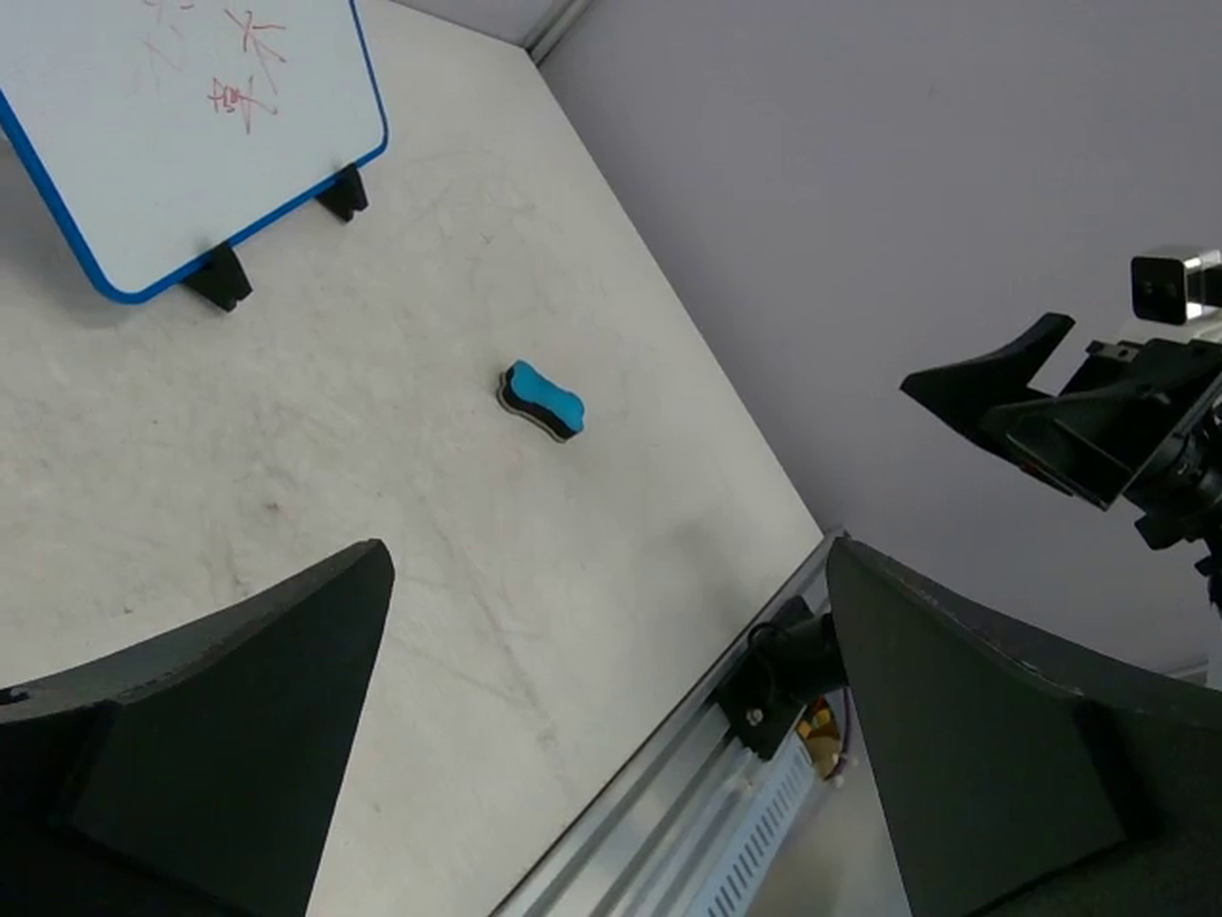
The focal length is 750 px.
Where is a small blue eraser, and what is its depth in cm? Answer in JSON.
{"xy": [527, 392], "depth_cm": 57.2}
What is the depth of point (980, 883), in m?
0.088
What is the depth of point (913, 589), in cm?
11.3
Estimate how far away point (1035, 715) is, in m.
0.076
